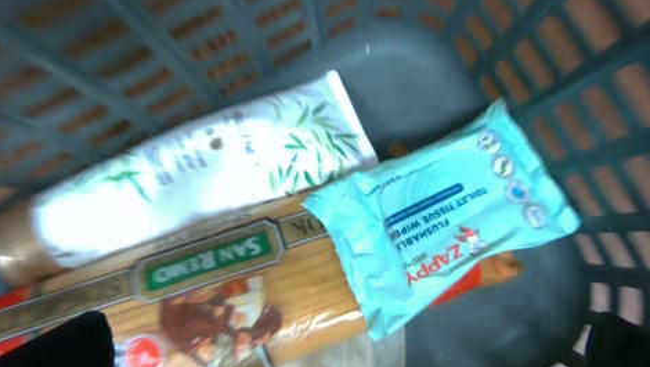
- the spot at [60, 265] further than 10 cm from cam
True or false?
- True.
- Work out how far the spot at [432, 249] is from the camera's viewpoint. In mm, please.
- Looks like 222 mm.
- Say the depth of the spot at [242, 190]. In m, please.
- Roughly 0.255 m from the viewpoint.
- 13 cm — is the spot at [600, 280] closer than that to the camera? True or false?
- False.
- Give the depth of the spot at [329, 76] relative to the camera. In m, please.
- About 0.281 m.
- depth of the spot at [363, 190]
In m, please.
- That's 0.234 m.
